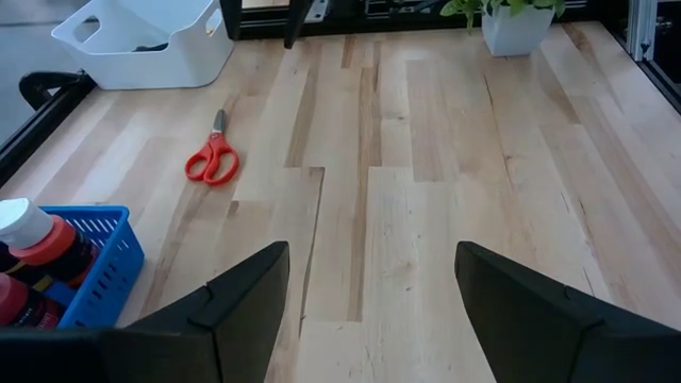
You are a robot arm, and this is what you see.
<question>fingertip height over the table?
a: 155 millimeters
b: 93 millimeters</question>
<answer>a: 155 millimeters</answer>
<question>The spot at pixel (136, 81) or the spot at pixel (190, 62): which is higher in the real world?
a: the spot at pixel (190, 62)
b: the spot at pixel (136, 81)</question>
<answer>a: the spot at pixel (190, 62)</answer>
